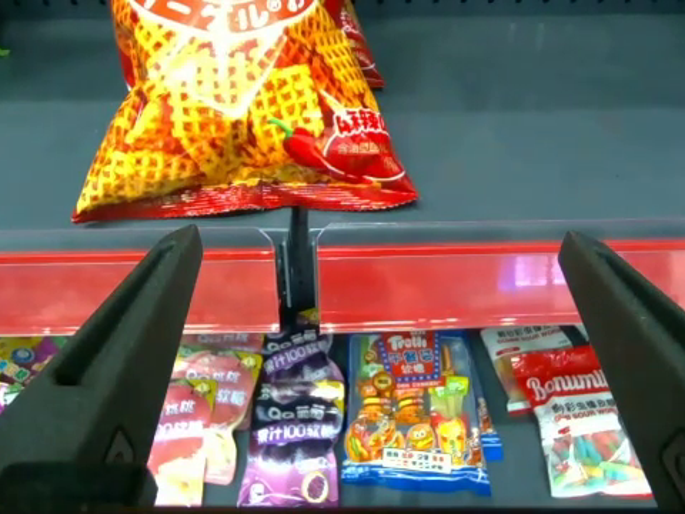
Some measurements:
Please give distance of the spot at pixel x=109, y=430 from the red shelf lip located at x=465, y=279. I need it in centimetres. Round it.
Answer:
16 cm
Tell me how far into the scene the red shelf lip located at x=465, y=279 sits, measured from the camera. I need it in centimetres. Round it.
Answer:
21 cm
How far is the spot at pixel x=350, y=387 from the spot at pixel x=370, y=404 in centimetres? Round it.
Answer:
3 cm
please estimate depth for the spot at pixel x=370, y=404
I need it in centimetres. Round it.
Answer:
53 cm
If I'm looking through this camera, how far away is the spot at pixel x=337, y=127 in centimetres? Round it.
Answer:
20 cm
is the spot at pixel x=350, y=387 behind the spot at pixel x=588, y=54 depth-wise
Answer yes or no.
Answer:
yes
I want to know how far the spot at pixel x=84, y=281 is from the spot at pixel x=451, y=216. I need it in centimetres. Round it.
Answer:
17 cm
